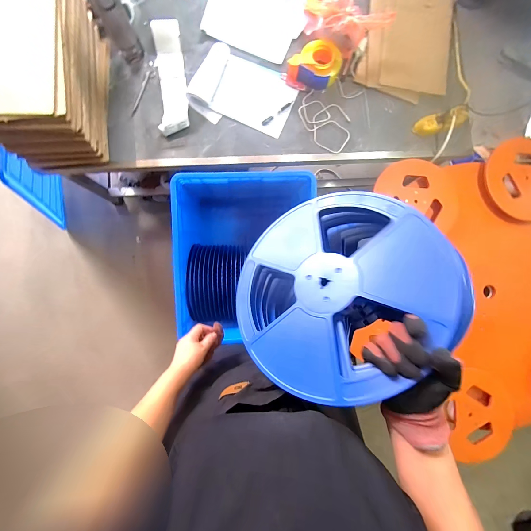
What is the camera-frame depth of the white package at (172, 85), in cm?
83.7
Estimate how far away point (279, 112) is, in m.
0.859
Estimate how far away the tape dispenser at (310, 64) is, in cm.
84.6
